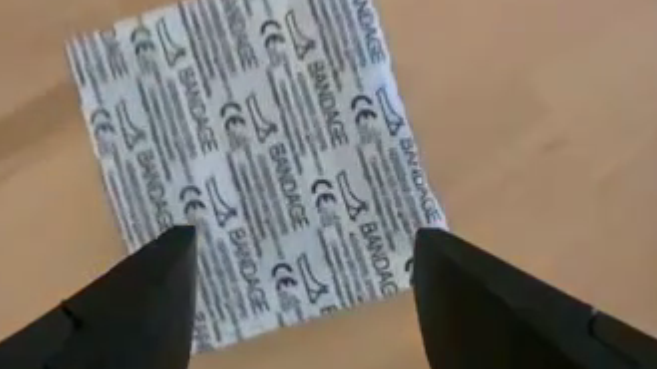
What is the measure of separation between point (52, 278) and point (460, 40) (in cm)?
12.5

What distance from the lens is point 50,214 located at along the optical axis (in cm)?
16.5

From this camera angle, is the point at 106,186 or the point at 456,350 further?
the point at 106,186

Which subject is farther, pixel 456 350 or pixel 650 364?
pixel 456 350

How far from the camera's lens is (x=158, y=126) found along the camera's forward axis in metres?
0.167

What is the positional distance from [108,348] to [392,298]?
12.1 centimetres

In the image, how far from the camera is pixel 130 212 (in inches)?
6.59

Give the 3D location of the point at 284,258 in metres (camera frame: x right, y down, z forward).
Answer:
(-0.012, 0.019, 0.173)

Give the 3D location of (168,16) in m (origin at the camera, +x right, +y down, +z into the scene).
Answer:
(-0.043, -0.045, 0.165)

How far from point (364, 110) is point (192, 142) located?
4.6 cm

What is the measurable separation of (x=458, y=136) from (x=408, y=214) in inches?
0.96

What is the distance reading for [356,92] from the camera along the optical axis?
6.78 inches

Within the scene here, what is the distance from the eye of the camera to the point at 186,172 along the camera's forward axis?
0.552 ft

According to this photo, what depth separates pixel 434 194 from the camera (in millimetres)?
176

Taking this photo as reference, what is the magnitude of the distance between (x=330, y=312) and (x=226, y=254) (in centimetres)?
3.1

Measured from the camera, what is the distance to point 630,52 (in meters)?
0.180

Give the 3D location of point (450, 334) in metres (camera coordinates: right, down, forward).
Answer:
(0.016, 0.021, 0.095)

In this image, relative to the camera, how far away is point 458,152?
0.579 feet

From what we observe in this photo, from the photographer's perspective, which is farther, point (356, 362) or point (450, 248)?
point (356, 362)

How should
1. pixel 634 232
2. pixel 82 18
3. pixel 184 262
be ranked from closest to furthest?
pixel 184 262 → pixel 82 18 → pixel 634 232

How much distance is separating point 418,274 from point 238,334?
0.079 metres

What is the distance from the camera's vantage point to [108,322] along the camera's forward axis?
69mm

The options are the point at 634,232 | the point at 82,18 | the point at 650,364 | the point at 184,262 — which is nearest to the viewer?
the point at 650,364
